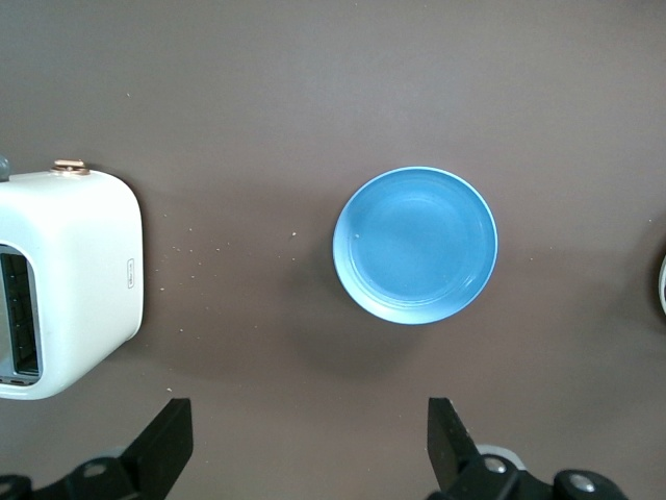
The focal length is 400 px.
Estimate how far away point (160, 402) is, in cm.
60.0
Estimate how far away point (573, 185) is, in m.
0.486
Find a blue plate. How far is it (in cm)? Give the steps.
Pixel: (416, 245)
Edge pixels: (332, 245), (497, 245)
Size in the image = 497 - 332 = 165 px
Actual size: about 19.9 cm
Distance from the camera = focal length * actual size / size in the image = 400 * 19.9 / 165 = 48.2 cm
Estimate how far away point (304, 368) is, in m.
0.572
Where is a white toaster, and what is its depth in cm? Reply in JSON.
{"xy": [63, 279], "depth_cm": 38.3}
